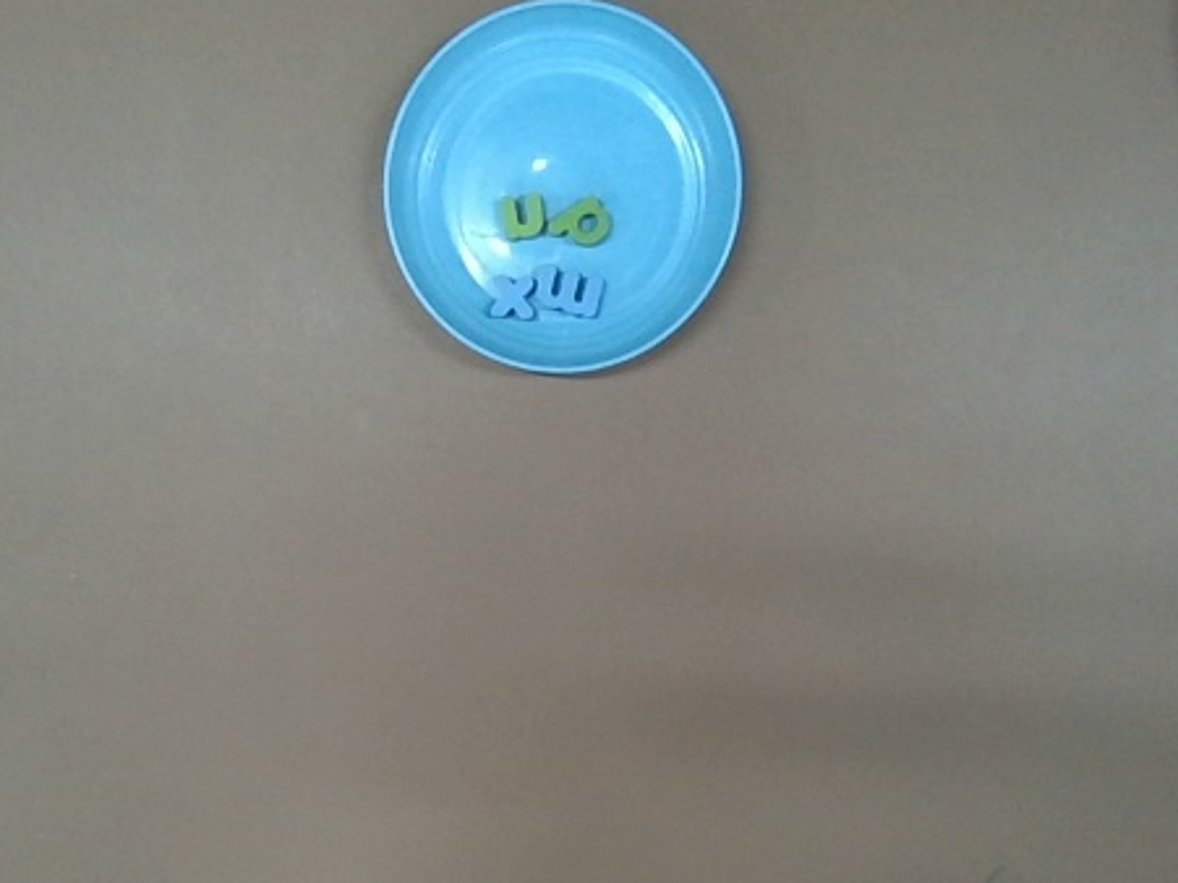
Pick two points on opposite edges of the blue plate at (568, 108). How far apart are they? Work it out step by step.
Actual size: about 19.8 cm
Edge pixels: (385, 185), (740, 185)
Size in the image = 740 - 385 = 355 px
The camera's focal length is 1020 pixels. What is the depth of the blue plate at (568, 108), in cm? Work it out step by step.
Depth = focal length * actual size / size in the image = 1020 * 19.8 / 355 = 56.9 cm
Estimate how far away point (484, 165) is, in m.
0.58
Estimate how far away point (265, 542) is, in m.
0.63
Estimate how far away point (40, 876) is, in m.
0.67
